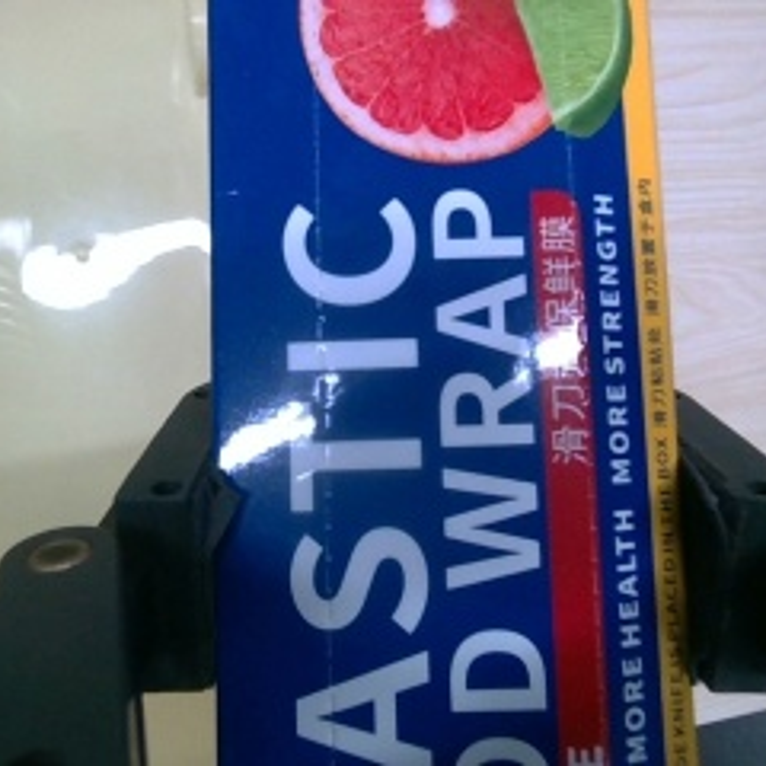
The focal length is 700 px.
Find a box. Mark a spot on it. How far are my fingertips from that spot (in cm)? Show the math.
Where the fingertips would meet: pixel (420, 429), depth: about 11.4 cm
Box: pixel (451, 592), depth: about 7.9 cm
Forward = object depth - fingertip depth = 7.9 - 11.4 = -3.5 cm
Right of the fingertips: about 0.1 cm
Down from the fingertips: about 1.6 cm
Straight-line distance = sqrt(forward^2 + right^2 + down^2) = sqrt((-3.5)^2 + 0.1^2 + 1.6^2) = 3.8 cm
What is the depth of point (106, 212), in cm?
32.7
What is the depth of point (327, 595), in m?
0.08
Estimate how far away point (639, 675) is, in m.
0.08
